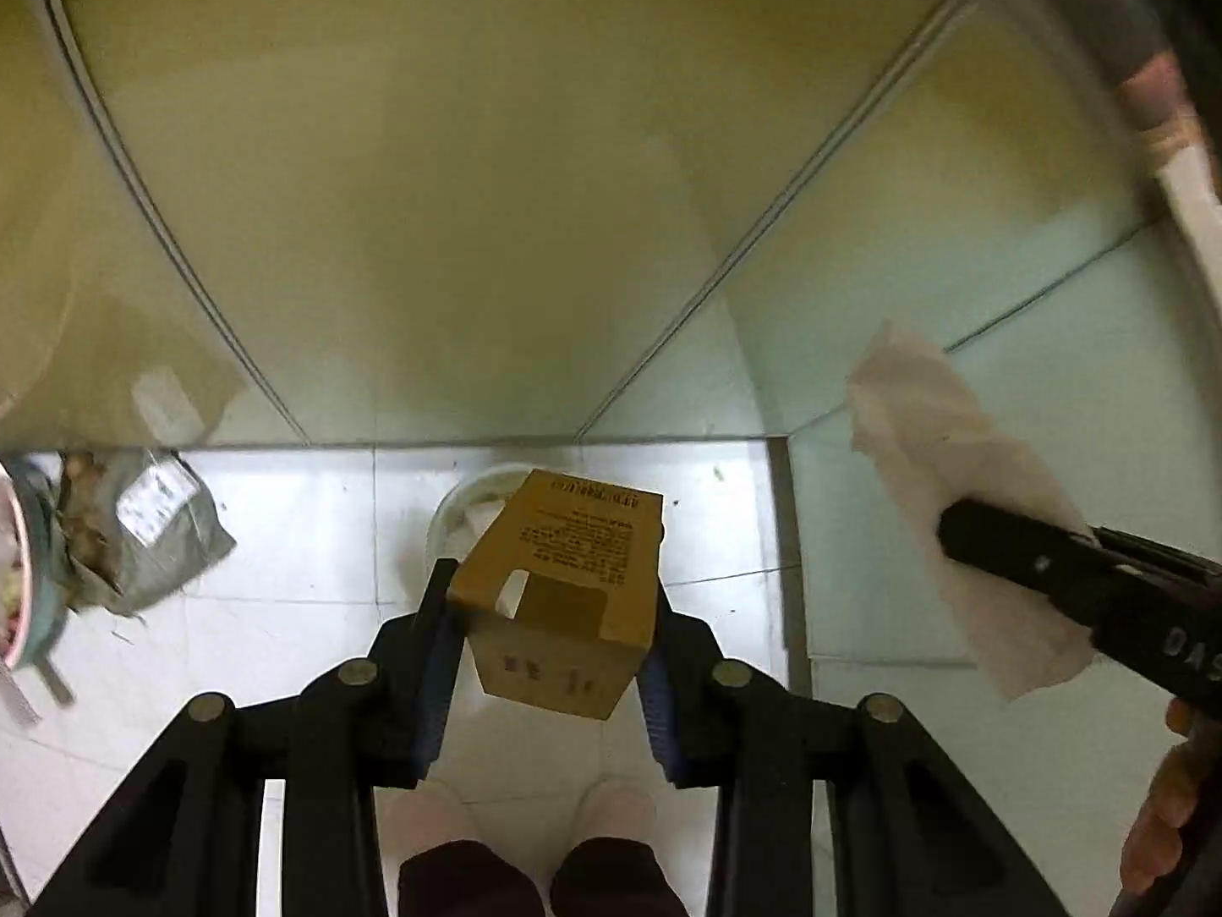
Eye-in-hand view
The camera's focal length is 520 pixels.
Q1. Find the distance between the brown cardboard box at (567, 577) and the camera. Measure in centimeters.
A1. 10.2 centimeters

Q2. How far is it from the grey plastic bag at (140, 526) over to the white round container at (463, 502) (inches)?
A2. 16.9 inches

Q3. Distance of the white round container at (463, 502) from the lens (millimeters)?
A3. 558 millimeters

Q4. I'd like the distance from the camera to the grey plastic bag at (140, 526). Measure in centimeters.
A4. 50.7 centimeters

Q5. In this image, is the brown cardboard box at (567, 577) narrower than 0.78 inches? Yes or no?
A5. no

